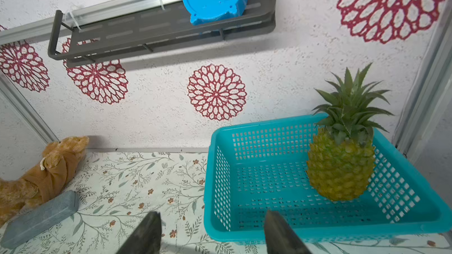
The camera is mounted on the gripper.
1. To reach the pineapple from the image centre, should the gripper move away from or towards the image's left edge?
away from
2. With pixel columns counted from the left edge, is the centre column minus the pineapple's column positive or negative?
negative
